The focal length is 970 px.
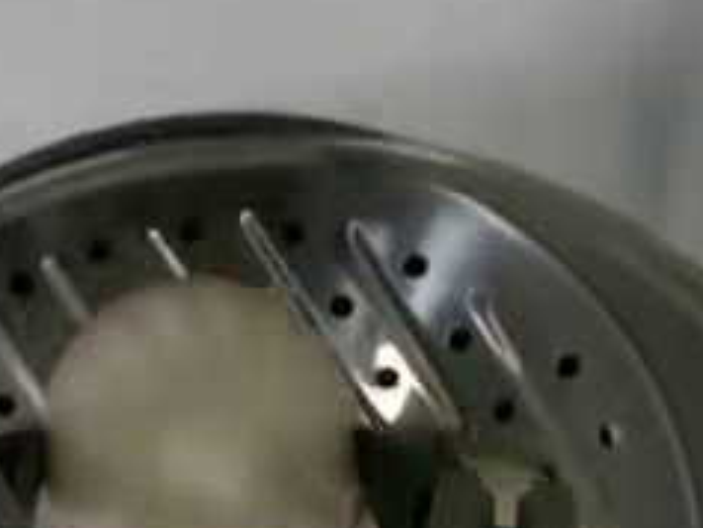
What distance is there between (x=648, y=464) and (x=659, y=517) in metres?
0.02

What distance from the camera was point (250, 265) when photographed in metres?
0.26

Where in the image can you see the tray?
(677,360)

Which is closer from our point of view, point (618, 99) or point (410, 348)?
point (410, 348)

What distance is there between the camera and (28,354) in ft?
0.83

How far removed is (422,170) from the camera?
0.687ft

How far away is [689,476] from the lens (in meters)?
0.30

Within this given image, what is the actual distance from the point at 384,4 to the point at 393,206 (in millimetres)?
170

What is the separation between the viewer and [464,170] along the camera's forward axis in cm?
20.1

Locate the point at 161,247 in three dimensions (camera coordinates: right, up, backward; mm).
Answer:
(-51, 4, -256)

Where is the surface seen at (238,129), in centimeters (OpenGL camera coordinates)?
(-2.3, 2.7, -19.4)

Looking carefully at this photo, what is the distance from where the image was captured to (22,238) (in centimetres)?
24.5

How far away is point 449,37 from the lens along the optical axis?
421 millimetres

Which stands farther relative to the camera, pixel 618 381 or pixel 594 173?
pixel 594 173

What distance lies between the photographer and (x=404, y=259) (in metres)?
0.28

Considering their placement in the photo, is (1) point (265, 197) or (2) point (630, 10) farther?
(2) point (630, 10)

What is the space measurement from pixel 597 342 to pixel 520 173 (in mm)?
105

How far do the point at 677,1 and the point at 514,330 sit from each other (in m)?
0.23
